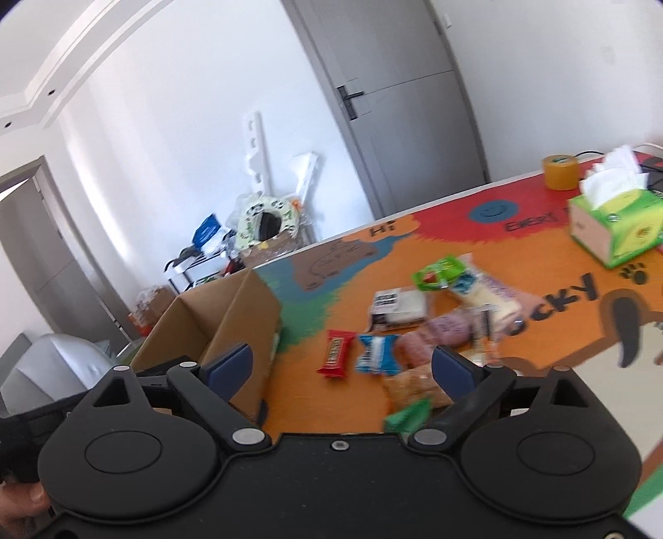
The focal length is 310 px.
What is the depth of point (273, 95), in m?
1.680
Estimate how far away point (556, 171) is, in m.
0.446
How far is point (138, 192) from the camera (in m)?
1.993
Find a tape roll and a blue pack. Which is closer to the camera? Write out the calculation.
Tape roll: at (560, 169), depth ~ 43.8 cm
Blue pack: at (378, 360), depth ~ 29.3 cm
Compare the depths: 29.3 < 43.8
Closer: blue pack
